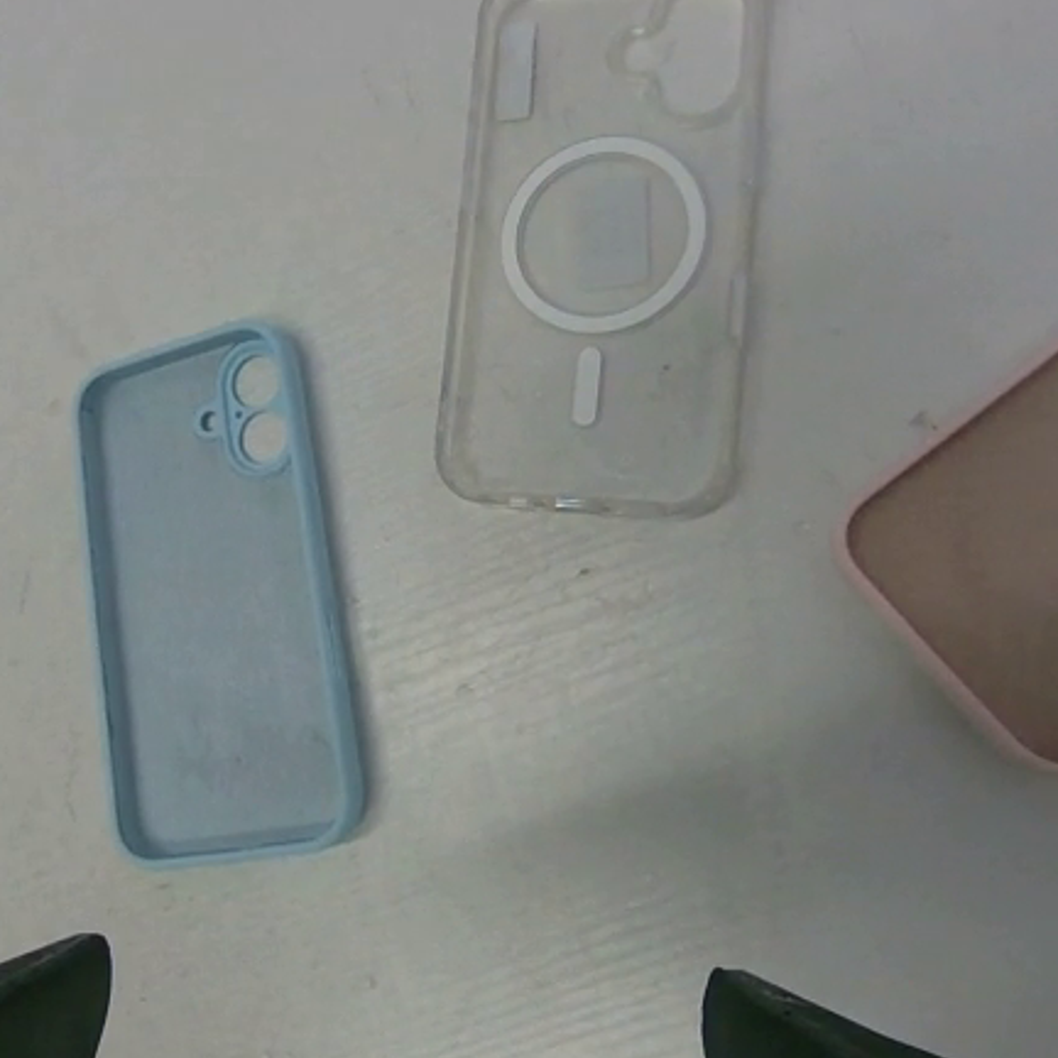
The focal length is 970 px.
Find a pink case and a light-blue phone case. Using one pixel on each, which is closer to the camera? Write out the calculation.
Pink case: at (1049, 554), depth ≈ 20.1 cm
Light-blue phone case: at (221, 591), depth ≈ 26.9 cm
Compare the depths: 20.1 < 26.9
Closer: pink case
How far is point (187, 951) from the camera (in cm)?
27.9
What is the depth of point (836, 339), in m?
0.215
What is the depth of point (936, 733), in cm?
21.3
